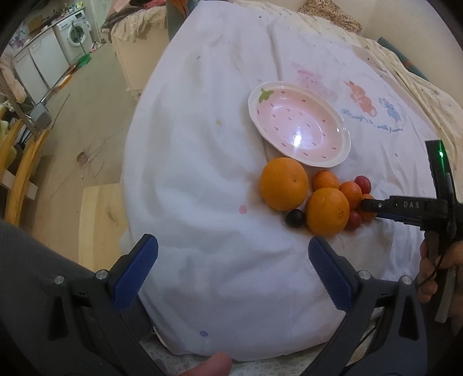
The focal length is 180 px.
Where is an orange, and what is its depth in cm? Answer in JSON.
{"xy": [283, 184], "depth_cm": 18.9}
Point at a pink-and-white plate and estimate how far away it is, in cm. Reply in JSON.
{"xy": [298, 122], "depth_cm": 29.7}
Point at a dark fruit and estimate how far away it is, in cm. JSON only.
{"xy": [295, 219], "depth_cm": 20.1}
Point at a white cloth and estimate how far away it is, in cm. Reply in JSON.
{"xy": [232, 282], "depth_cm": 16.8}
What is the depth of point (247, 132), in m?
0.252
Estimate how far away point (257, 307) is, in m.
0.160
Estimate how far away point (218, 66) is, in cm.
30.3
